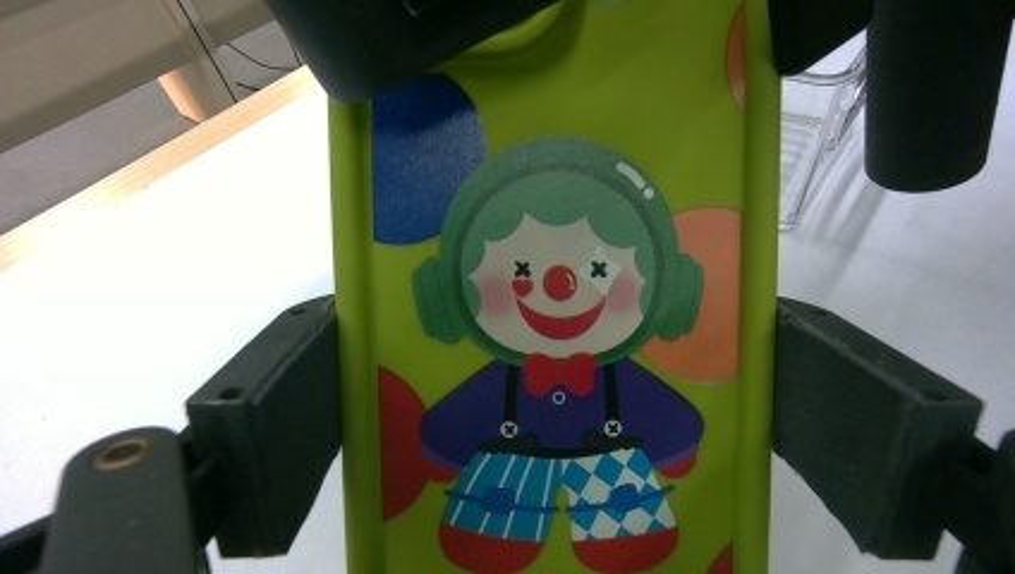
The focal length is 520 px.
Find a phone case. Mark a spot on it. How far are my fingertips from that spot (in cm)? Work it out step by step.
Where the fingertips would meet: pixel (551, 321), depth ≈ 11.4 cm
Phone case: pixel (554, 175), depth ≈ 7.8 cm
Forward = object depth - fingertip depth = 7.8 - 11.4 = -3.6 cm
Right of the fingertips ≈ -0.3 cm
Down from the fingertips ≈ -2.4 cm
Straight-line distance = sqrt(forward^2 + right^2 + down^2) = sqrt((-3.6)^2 + (-0.3)^2 + (-2.4)^2) = 4.3 cm
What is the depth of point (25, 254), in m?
0.315
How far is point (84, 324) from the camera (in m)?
0.267
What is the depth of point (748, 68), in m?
0.077
